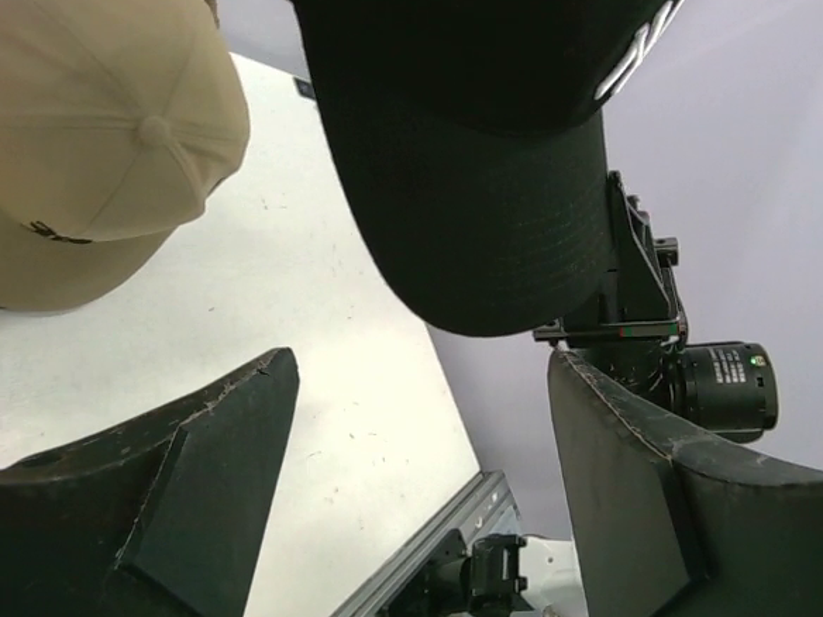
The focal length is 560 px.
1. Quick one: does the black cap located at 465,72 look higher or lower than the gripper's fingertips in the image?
higher
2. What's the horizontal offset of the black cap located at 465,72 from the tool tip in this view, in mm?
right 12 mm
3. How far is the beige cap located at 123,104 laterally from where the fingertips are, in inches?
left 7 in
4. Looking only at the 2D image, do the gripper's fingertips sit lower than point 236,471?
no
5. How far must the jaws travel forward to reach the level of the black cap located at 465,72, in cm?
roughly 7 cm
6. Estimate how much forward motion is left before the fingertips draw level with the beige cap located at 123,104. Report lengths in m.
roughly 0.19 m
